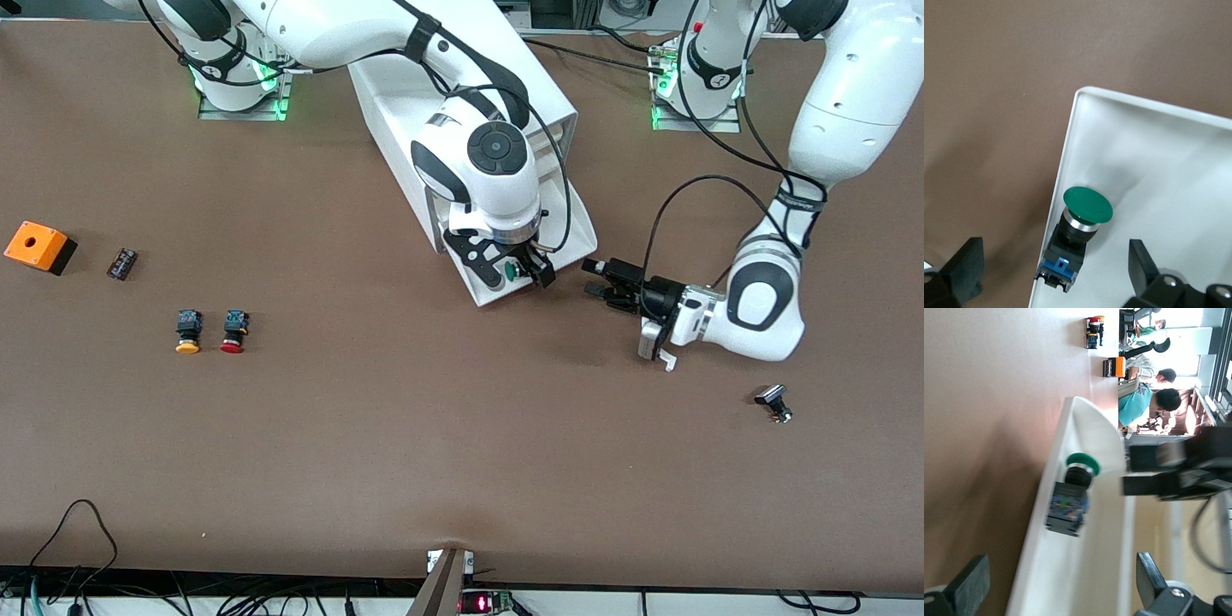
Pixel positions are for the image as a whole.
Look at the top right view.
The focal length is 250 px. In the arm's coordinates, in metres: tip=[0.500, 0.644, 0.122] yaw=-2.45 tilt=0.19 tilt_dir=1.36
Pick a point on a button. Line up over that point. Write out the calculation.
Button: pixel (1076, 240)
Where the gripper would land: (1064, 225)
Error right in the picture ≈ 0.008 m
Error up in the picture ≈ -0.013 m
Picture right, in the arm's axes = (cos(yaw), sin(yaw)) = (cos(-2.45), sin(-2.45)) = (-0.770, -0.638)
Picture up, in the arm's axes = (-sin(yaw), cos(yaw)) = (0.638, -0.770)
Move = error right * picture right + error up * picture up = 0.008 * (-0.770, -0.638) + (-0.013) * (0.638, -0.770) = (-0.014, 0.005) m
New position = tip + move = (0.500, 0.644) + (-0.014, 0.005) = (0.486, 0.649) m
Length of the move = sqrt((-0.014)^2 + 0.005^2) = 0.015 m
Lined up before moving (within 0.02 m)? 0.015 < 0.02, so yes
